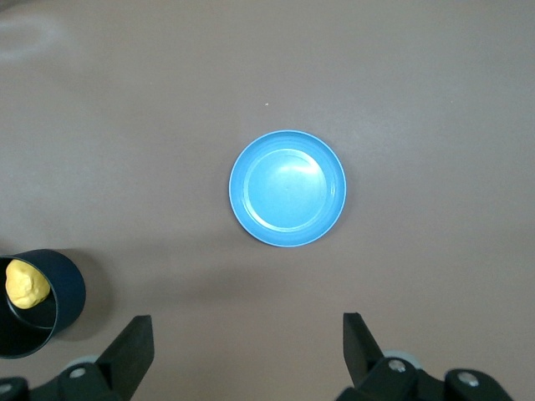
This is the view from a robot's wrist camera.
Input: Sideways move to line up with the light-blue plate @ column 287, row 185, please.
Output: Around 4.5 centimeters right.
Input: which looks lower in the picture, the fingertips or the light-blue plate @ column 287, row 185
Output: In the picture, the fingertips appear lower than the light-blue plate @ column 287, row 185.
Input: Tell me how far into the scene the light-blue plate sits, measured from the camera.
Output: It's roughly 55.8 centimeters from the lens.
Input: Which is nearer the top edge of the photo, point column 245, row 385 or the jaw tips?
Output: The jaw tips are closer to the top edge than point column 245, row 385.
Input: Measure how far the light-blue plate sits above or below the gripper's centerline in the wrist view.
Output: Just 4.1 centimeters up.
